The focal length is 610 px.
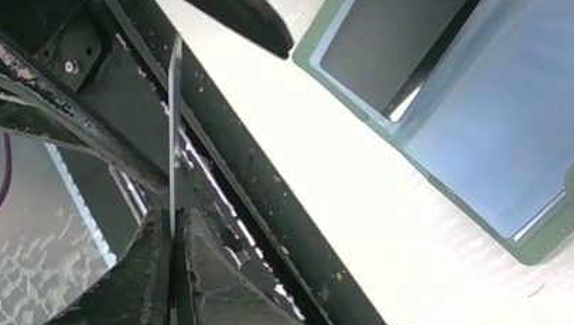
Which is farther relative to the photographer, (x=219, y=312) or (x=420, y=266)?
(x=420, y=266)

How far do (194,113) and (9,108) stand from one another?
8.61 inches

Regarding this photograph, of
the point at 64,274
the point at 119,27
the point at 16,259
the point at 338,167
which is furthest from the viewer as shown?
the point at 16,259

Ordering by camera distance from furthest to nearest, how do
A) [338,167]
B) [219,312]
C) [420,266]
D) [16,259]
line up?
1. [16,259]
2. [338,167]
3. [420,266]
4. [219,312]

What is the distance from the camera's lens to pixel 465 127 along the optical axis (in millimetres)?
292

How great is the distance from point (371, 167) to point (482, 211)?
6.0 centimetres

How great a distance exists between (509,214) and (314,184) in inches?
4.06

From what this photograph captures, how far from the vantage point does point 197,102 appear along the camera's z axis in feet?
1.293

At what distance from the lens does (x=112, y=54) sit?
0.435 m

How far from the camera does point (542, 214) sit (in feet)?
0.907

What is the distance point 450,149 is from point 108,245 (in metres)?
0.267

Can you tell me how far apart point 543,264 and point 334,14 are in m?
0.155

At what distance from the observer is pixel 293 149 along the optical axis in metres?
0.355

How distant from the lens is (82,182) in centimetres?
46.4

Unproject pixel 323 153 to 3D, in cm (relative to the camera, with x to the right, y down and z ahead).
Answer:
(1.8, -0.5, 34.3)

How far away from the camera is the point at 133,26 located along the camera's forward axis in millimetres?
425

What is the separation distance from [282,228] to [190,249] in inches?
9.97

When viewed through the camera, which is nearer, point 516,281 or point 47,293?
point 516,281

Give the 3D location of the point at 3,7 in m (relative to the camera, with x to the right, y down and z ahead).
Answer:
(-0.088, -0.048, 0.178)

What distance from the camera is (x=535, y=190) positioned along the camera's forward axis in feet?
0.908

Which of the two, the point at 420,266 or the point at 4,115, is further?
the point at 420,266

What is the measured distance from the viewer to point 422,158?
305 millimetres

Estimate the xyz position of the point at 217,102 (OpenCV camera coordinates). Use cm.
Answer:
(-4.5, -3.8, 38.5)
